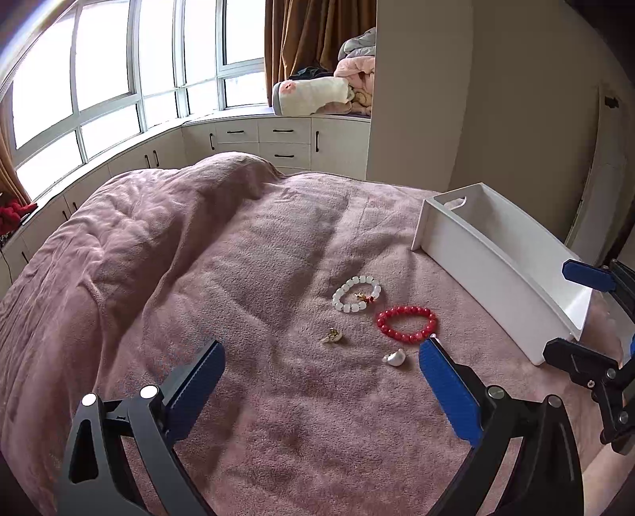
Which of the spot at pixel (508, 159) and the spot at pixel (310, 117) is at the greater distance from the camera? The spot at pixel (310, 117)
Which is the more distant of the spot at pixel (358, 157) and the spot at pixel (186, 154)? The spot at pixel (186, 154)
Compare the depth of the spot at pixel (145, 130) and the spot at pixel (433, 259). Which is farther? The spot at pixel (145, 130)
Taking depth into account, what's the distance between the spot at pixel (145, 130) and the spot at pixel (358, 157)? Around 78 inches
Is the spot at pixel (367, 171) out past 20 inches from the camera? Yes
